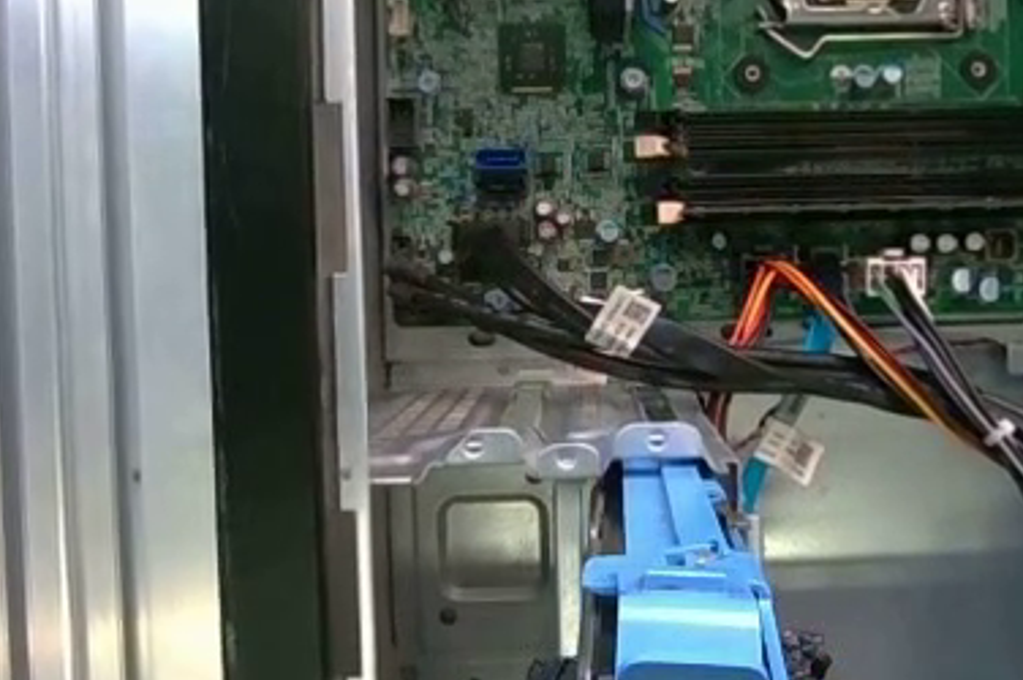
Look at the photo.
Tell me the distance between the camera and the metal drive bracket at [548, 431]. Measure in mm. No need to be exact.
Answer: 243
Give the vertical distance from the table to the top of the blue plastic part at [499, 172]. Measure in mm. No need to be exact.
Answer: 23
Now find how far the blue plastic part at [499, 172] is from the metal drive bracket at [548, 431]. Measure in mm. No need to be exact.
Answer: 126
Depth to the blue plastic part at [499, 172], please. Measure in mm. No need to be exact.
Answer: 347
